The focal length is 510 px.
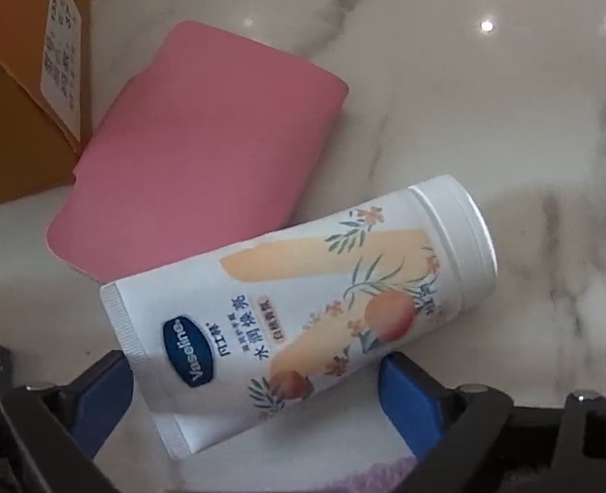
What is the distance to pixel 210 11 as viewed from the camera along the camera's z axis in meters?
0.212

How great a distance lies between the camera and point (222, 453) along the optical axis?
0.516 ft

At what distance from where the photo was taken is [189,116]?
17.0 cm

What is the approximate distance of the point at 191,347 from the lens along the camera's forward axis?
11.9 centimetres

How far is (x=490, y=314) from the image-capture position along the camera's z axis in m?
0.169

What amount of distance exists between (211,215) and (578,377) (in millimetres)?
139

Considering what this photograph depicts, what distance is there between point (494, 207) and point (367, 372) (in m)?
0.075

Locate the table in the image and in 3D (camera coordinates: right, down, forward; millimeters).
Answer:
[438,1], at (63, -110, 212)

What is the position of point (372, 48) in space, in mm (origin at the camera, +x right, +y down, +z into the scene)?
(30, -82, 204)

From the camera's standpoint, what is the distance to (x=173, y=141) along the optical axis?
0.548 feet

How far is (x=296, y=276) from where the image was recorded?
13.6 cm

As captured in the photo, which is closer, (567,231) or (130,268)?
(130,268)

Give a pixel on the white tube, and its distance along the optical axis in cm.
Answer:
(300,305), 13.3 cm

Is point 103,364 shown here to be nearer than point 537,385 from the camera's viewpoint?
Yes

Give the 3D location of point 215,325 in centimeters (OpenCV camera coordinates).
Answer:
(-2.0, 1.9, 12.1)

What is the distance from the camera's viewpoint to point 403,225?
5.71 inches

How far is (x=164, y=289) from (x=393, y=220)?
0.216 ft

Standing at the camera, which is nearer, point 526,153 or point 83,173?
point 83,173

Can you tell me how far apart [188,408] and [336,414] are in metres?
0.058

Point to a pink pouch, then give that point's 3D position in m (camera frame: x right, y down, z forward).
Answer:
(196, 160), at (-0.035, -0.028, 0.166)
